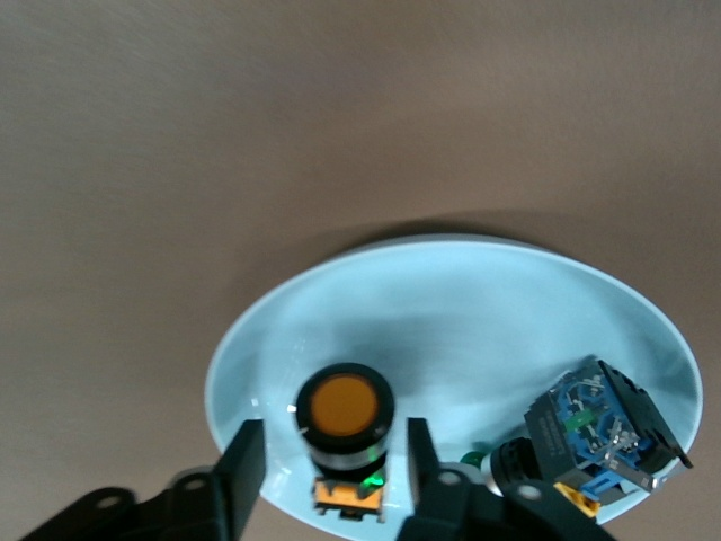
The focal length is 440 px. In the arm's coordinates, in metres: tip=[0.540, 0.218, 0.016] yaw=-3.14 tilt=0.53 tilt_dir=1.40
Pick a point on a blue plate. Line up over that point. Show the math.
Blue plate: at (451, 304)
Spot straight below the gripper: (336, 440)
Offset right in the image ≈ 0.039 m
Offset up in the image ≈ 0.047 m
Image right, in the arm's axes = (cos(yaw), sin(yaw)) = (cos(-3.14), sin(-3.14)) = (-1.000, -0.002)
Image up, in the arm's axes = (-sin(yaw), cos(yaw)) = (0.002, -1.000)
Move = offset right × image right + offset up × image up = 0.039 × (-1.000, -0.002) + 0.047 × (0.002, -1.000) = (-0.039, -0.047) m
Target = tip + move = (0.540, 0.218) + (-0.039, -0.047) = (0.501, 0.171) m
Distance to move = √((-0.039)² + (-0.047)²) = 0.061 m
Lined up before the move (within 0.02 m)? 0.061 ≥ 0.02, so no
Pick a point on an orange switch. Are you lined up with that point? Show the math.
Orange switch: at (344, 411)
Spot straight below the gripper: (336, 440)
Offset right in the image ≈ 0.004 m
Offset up in the image ≈ 0.022 m
Image right, in the arm's axes = (cos(yaw), sin(yaw)) = (cos(-3.14), sin(-3.14)) = (-1.000, -0.002)
Image up, in the arm's axes = (-sin(yaw), cos(yaw)) = (0.002, -1.000)
Move = offset right × image right + offset up × image up = 0.004 × (-1.000, -0.002) + 0.022 × (0.002, -1.000) = (-0.004, -0.022) m
Target = tip + move = (0.540, 0.218) + (-0.004, -0.022) = (0.536, 0.196) m
Distance to move = √((-0.004)² + (-0.022)²) = 0.022 m
Lined up (within 0.02 m)? 0.022 ≥ 0.02, so no
